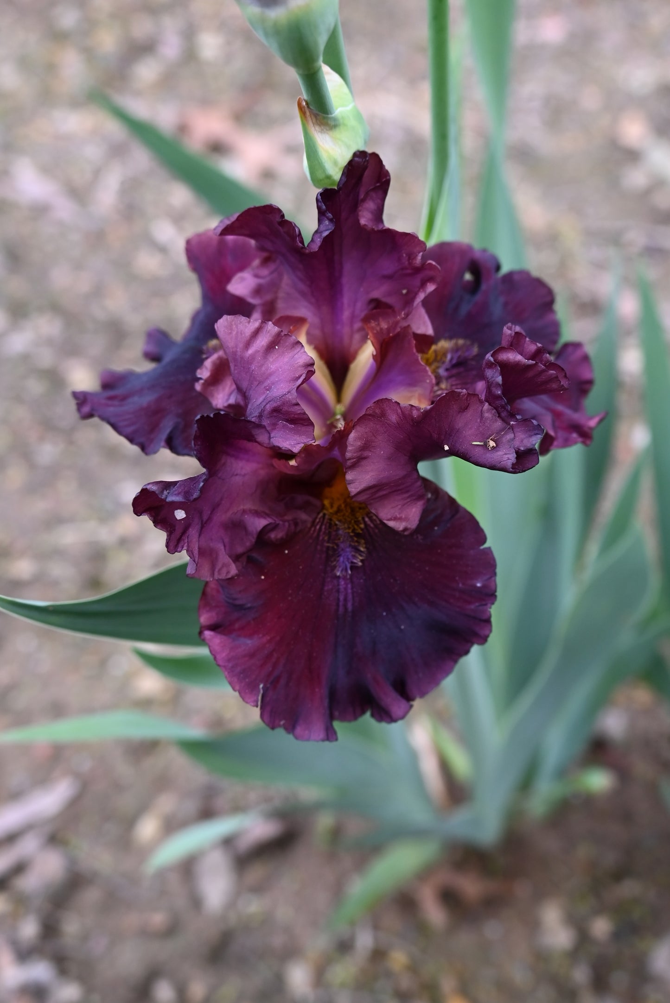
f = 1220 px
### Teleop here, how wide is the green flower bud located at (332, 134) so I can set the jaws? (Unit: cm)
From the image, the width of the green flower bud located at (332, 134) is estimated at 1.7 cm.

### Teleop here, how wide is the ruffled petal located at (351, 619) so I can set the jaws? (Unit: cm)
From the image, the width of the ruffled petal located at (351, 619) is estimated at 7.5 cm.

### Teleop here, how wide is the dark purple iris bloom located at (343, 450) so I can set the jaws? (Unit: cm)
From the image, the width of the dark purple iris bloom located at (343, 450) is estimated at 13.2 cm.

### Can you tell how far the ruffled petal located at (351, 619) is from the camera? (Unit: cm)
Measured from the camera, the ruffled petal located at (351, 619) is 31.8 cm away.

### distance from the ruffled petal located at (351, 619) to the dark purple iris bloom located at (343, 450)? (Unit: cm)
The dark purple iris bloom located at (343, 450) lies at a distance from the ruffled petal located at (351, 619) of about 4.5 cm.

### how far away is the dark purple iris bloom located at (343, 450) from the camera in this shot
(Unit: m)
The range from the camera to the dark purple iris bloom located at (343, 450) is 0.320 m.

